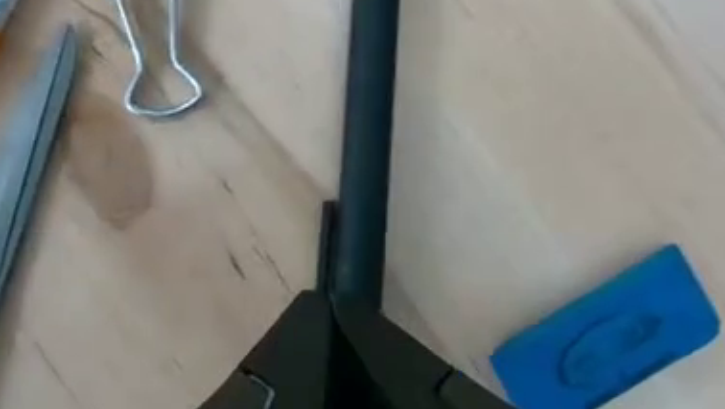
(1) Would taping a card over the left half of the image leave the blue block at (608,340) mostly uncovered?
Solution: yes
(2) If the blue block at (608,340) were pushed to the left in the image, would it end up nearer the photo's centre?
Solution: yes
